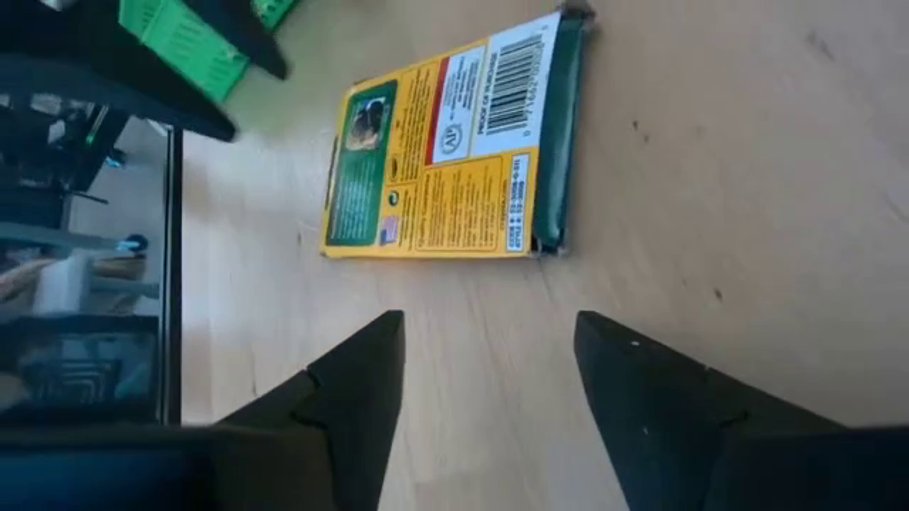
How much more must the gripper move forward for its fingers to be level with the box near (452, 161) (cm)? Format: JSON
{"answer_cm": 5.1}

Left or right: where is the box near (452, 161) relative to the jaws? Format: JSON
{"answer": "left"}

